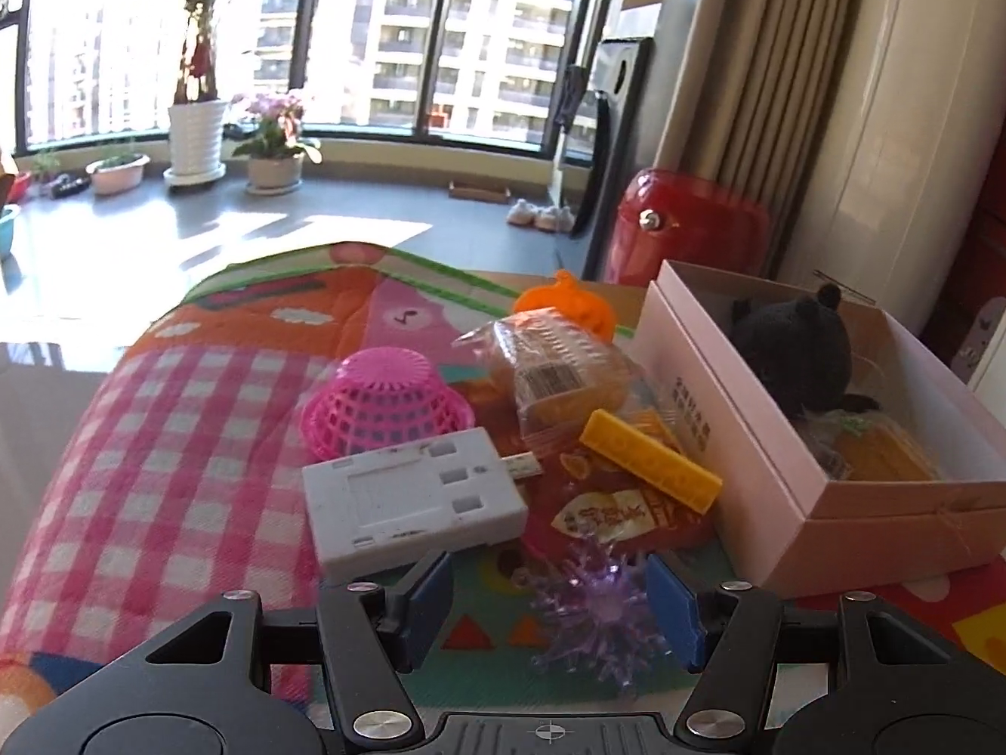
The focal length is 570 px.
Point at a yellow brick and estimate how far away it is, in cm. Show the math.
Location: (649, 459)
Endpoints: (587, 423), (715, 499)
Span in pixels = sqrt((715 - 587)^2 + (499 - 423)^2) = 149 px
Physical span: about 6.4 cm
Depth = focal length * physical span / span in pixels = 570 * 6.4 / 149 = 24.5 cm
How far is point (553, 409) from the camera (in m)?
0.250
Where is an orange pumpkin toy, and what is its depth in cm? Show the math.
Location: (566, 304)
Endpoints: (527, 288), (616, 315)
Span in pixels = sqrt((616 - 527)^2 + (315 - 288)^2) = 93 px
Physical span: about 5.4 cm
Depth = focal length * physical span / span in pixels = 570 * 5.4 / 93 = 33.1 cm
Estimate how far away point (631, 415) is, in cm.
26.9
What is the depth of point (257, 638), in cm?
7.9
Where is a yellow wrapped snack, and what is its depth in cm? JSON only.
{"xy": [880, 451], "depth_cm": 27.8}
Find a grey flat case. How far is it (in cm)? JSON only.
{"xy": [411, 500], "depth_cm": 20.1}
